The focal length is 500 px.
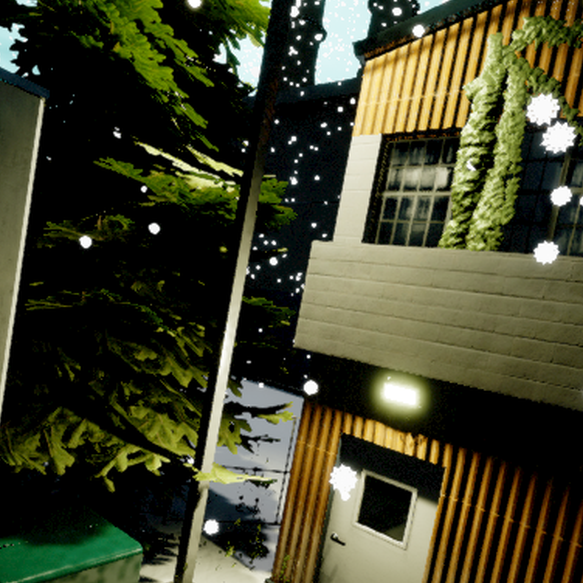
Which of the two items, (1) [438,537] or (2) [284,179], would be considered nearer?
(1) [438,537]

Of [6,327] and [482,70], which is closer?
[6,327]

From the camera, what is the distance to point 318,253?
6980 mm

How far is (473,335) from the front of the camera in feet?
17.7

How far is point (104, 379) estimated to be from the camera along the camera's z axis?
23.3 ft

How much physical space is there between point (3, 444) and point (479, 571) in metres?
5.35

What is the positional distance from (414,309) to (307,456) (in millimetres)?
2598

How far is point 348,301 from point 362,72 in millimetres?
31758

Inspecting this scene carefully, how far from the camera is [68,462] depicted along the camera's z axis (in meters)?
5.52

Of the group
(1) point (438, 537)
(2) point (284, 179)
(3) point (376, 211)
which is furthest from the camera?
(2) point (284, 179)

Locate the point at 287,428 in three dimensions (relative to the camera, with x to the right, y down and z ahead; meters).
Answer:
(-0.10, 4.86, 16.86)

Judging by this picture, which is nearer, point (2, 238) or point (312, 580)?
point (2, 238)

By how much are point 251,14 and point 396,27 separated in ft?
7.58

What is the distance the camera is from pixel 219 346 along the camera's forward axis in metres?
6.16

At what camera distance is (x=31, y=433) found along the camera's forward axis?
5.65 m

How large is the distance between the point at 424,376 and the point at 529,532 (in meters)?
2.01

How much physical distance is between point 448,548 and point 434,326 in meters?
2.59

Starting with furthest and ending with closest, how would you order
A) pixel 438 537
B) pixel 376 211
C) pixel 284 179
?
pixel 284 179 > pixel 376 211 > pixel 438 537

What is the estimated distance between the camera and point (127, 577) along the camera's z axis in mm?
4896

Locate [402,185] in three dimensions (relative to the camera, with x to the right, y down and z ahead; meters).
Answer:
(1.48, -1.34, 6.71)

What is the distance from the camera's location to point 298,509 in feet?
22.0

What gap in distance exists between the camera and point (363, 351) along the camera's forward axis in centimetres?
626

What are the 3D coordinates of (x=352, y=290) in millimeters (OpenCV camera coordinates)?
(819, 28, 6524)
